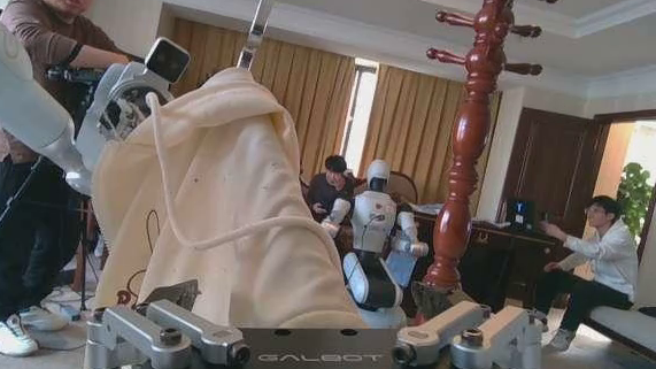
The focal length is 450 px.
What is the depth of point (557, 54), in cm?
436.2
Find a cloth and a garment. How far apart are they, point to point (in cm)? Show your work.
Cloth: at (611, 254), depth ≈ 338.1 cm
Garment: at (588, 294), depth ≈ 338.3 cm
Gap in the image plane ≈ 35.2 cm
Depth gap = 338.3 − 338.1 = 0.2 cm
Straight-line distance = √(gap in the image plane² + depth gap²) = √(35.2² + 0.2²) = 35.2 cm
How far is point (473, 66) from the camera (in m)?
1.041
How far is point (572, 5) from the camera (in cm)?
355.2
